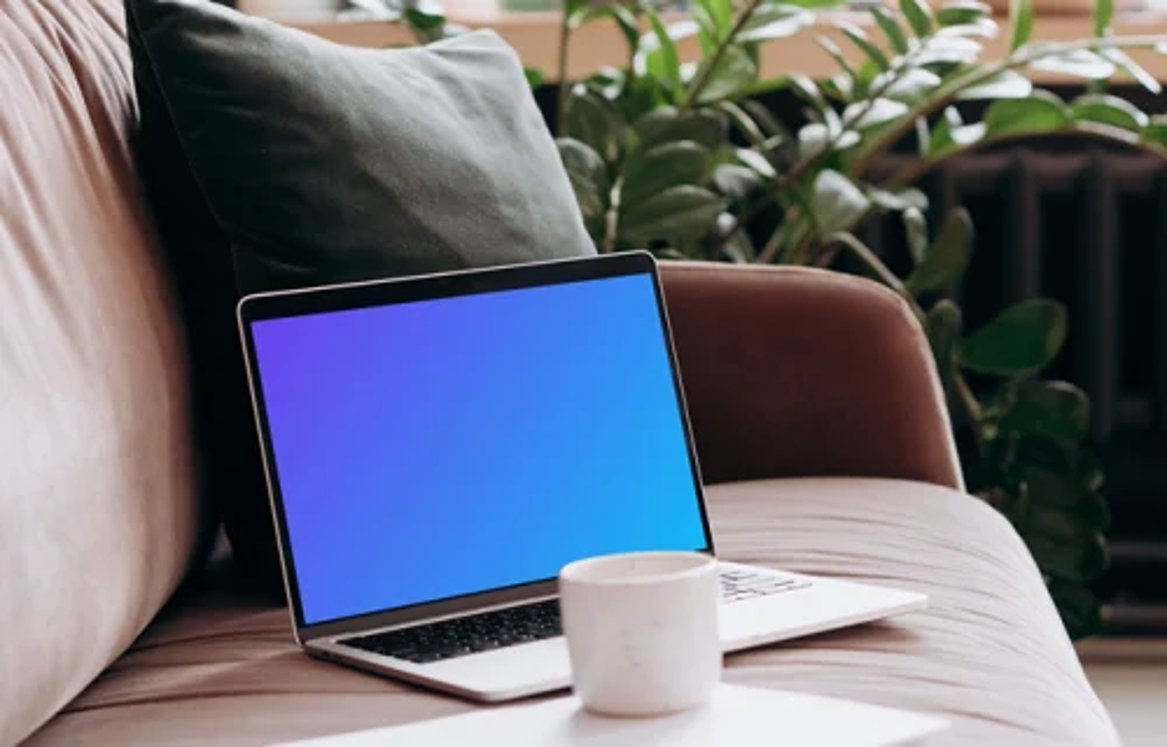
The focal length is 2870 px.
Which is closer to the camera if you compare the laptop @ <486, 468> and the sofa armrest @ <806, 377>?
laptop
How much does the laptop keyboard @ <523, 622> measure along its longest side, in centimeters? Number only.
27.0
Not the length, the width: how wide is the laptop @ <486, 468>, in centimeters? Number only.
26.6
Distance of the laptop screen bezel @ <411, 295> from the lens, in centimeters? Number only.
176.1
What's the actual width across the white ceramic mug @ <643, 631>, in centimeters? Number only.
8.0
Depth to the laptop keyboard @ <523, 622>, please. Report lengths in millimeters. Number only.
1678
